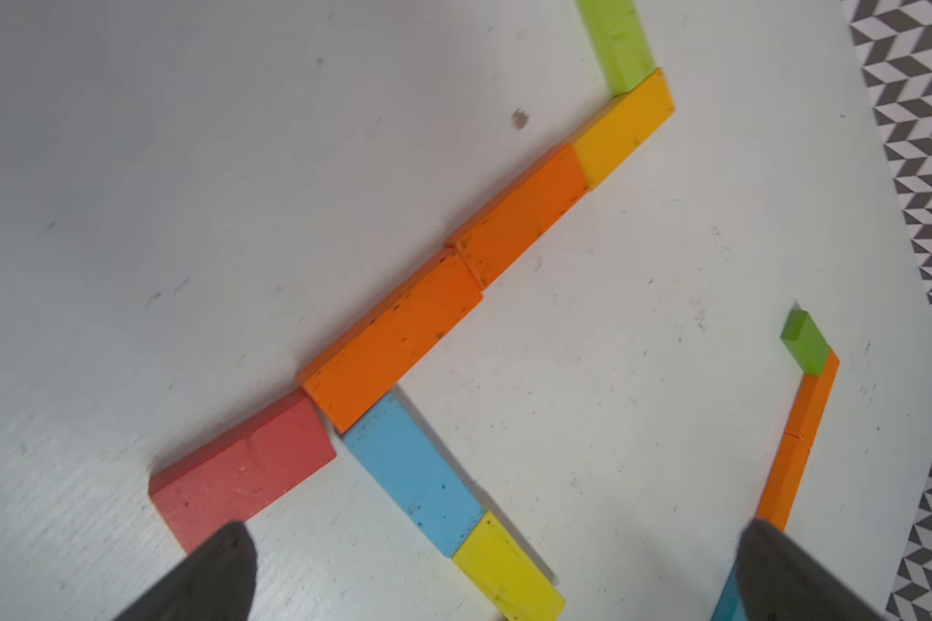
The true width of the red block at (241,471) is 32 millimetres.
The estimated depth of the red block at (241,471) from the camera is 190 millimetres.
